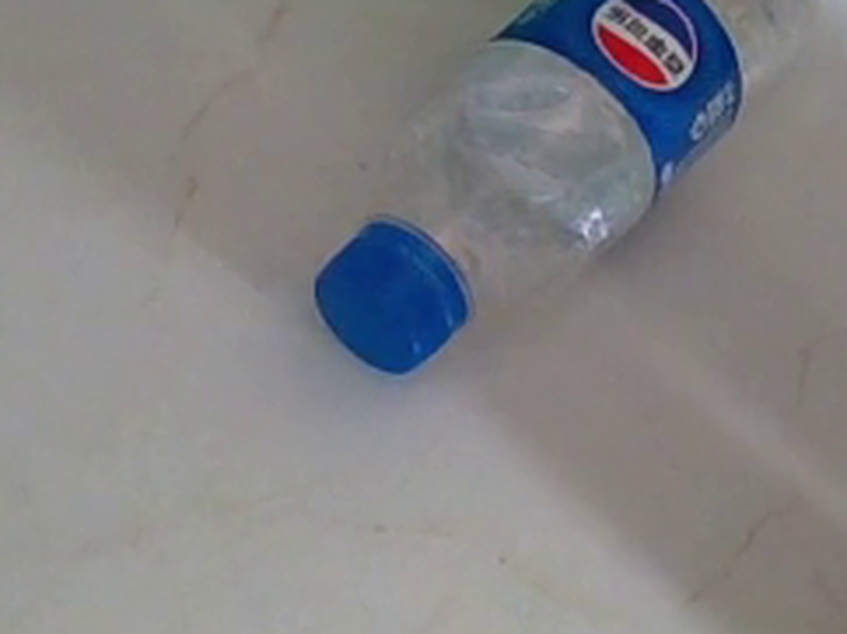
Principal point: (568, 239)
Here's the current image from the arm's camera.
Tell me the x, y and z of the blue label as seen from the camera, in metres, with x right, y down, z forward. [0.012, -0.052, 0.323]
